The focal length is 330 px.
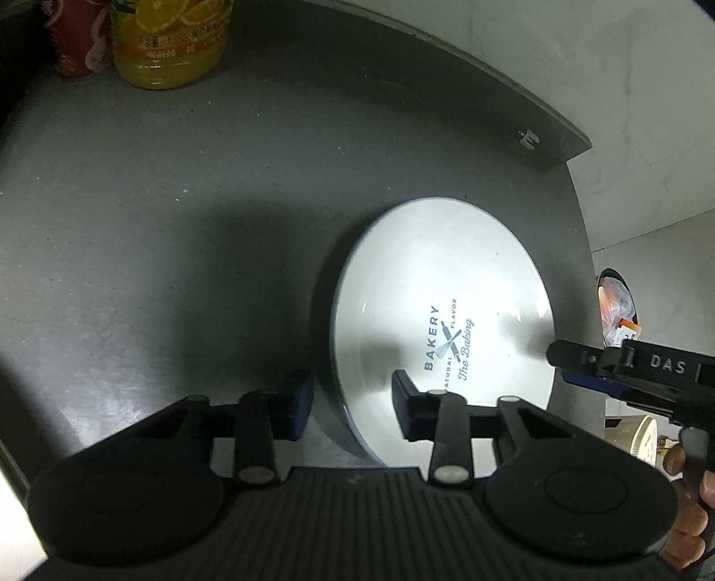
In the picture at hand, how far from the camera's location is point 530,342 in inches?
8.22

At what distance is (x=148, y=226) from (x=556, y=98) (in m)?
0.381

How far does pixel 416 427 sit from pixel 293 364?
0.078 meters

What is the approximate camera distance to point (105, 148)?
0.138 m

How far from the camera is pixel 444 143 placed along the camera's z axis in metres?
0.244

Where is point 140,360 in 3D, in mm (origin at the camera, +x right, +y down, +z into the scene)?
(-101, 31, 131)

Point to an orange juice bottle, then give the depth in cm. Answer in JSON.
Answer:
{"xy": [170, 45], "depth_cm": 12.2}

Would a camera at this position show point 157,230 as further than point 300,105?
No

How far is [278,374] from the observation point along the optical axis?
15.8 cm

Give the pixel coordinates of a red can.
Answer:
[74,43]

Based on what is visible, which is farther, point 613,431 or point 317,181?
point 613,431

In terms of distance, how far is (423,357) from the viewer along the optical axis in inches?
7.33

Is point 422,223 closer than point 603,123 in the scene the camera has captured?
Yes

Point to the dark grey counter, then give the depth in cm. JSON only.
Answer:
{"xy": [178, 223], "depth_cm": 15.1}

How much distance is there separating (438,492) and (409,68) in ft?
0.954

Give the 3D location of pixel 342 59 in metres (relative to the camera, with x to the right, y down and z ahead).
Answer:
(-0.010, -0.190, 0.219)

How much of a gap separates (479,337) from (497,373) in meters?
0.028

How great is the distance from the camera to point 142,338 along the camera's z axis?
0.440 ft

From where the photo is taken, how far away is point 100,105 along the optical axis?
137 mm

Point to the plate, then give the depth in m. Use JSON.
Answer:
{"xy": [442, 330], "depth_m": 0.196}

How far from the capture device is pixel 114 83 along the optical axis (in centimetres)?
14.3
